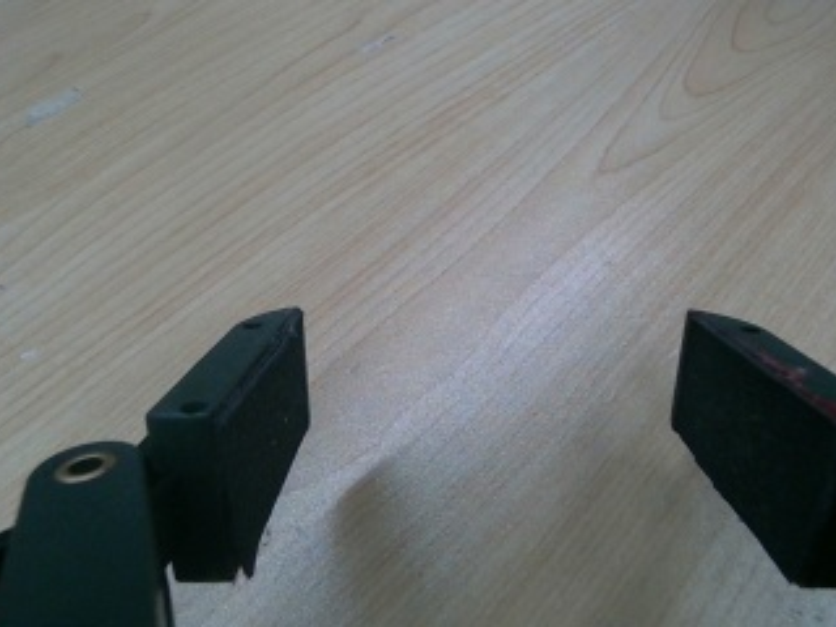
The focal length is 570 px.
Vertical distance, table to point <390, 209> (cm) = 0
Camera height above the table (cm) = 11
